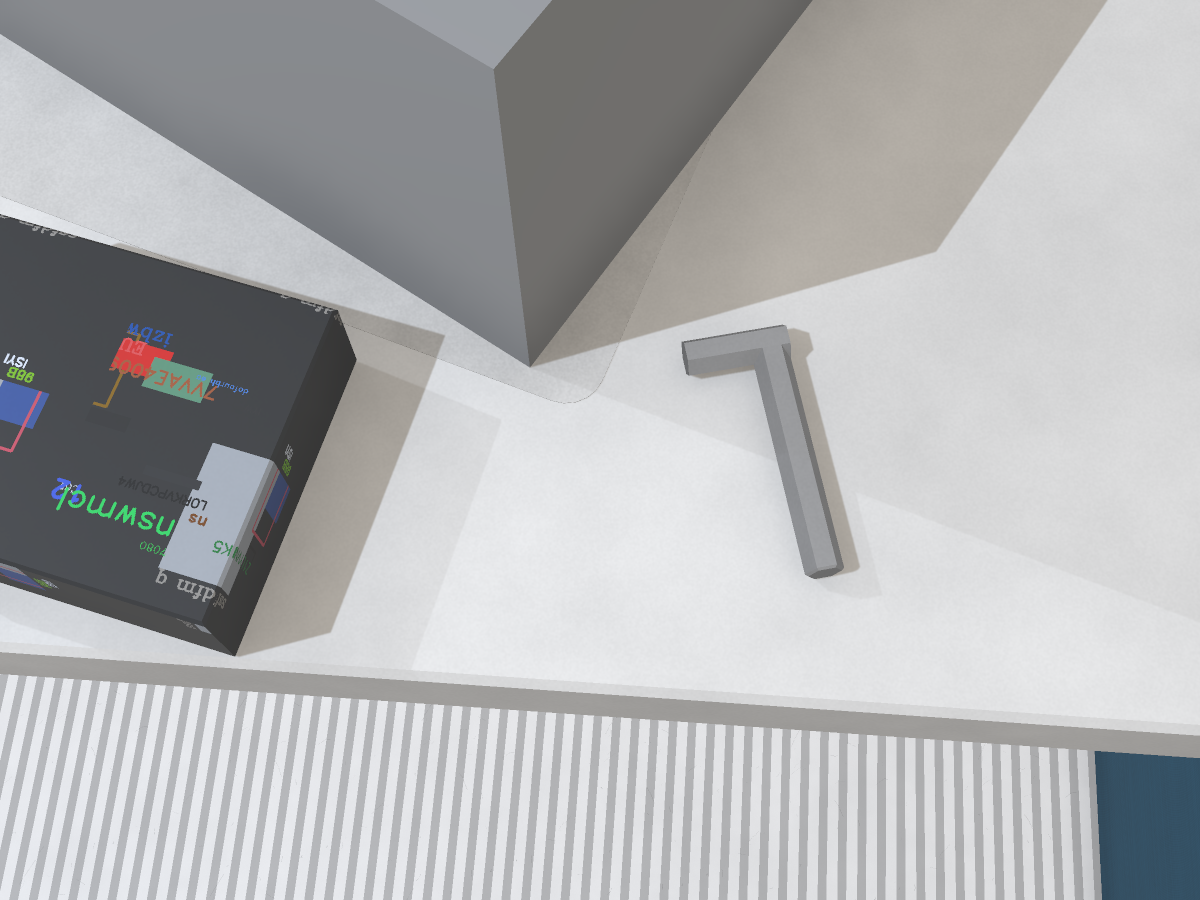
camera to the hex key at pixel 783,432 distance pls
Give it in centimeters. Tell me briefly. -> About 34.2 centimeters.
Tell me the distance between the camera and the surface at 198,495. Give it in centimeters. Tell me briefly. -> About 31.5 centimeters from the camera.
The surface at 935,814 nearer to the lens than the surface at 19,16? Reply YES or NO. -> NO
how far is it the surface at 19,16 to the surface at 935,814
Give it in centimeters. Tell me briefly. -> Around 105.6 centimeters.
